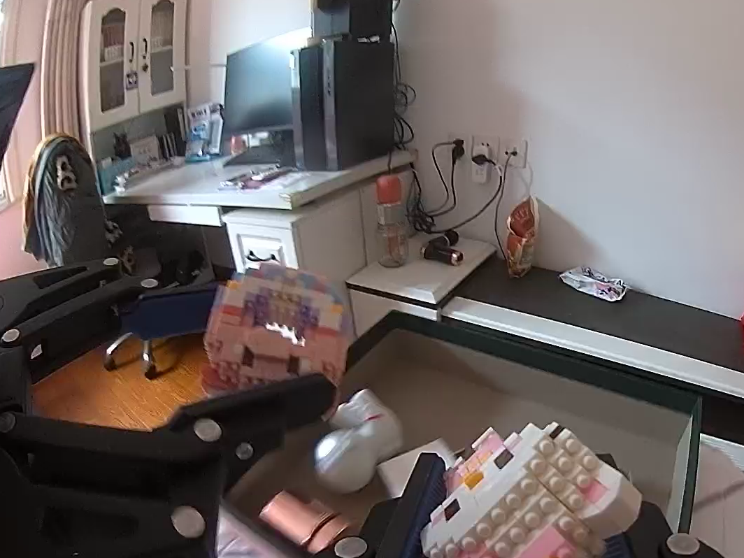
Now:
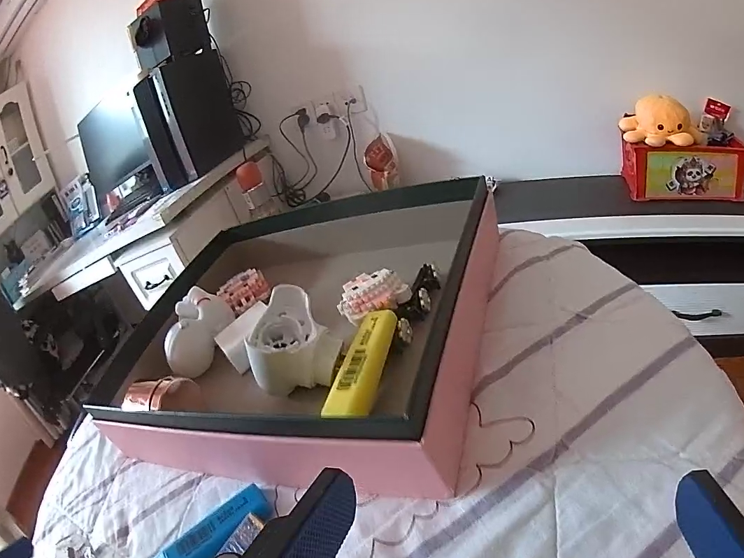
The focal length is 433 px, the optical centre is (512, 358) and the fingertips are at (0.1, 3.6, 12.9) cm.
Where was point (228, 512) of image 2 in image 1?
out of view
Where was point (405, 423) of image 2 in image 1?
out of view
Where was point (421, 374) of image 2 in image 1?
out of view
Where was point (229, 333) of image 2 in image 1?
[398, 468]
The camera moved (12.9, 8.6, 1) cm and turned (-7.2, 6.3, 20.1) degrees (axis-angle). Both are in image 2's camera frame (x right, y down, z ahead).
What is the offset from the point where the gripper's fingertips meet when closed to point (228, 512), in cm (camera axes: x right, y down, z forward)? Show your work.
Match in image 1: out of view, so can't triangulate
Depth by eye ≈ 18.5 cm
Right of the camera ≈ -15.3 cm
Down from the camera ≈ 8.3 cm
Offset = (right, down, depth) - fingertips = (-15.3, 8.3, 18.5) - (0.1, 3.6, 12.9) = (-15.4, 4.7, 5.6) cm
Would closing now pinch that exact spot? no
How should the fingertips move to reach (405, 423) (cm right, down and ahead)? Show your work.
Match in image 1: out of view, so can't triangulate
Depth by eye ≈ 15.8 cm
Right of the camera = (x - centre x) × depth / focal length = (405 - 512) × 15.8 / 433 = -3.9 cm
Down from the camera = (y - centre y) × depth / focal length = (423 - 358) × 15.8 / 433 = 2.4 cm
Offset = (right, down, depth) - fingertips = (-3.9, 2.4, 15.8) - (0.1, 3.6, 12.9) = (-4.0, -1.2, 2.9) cm
Would closing now pinch that exact spot? no
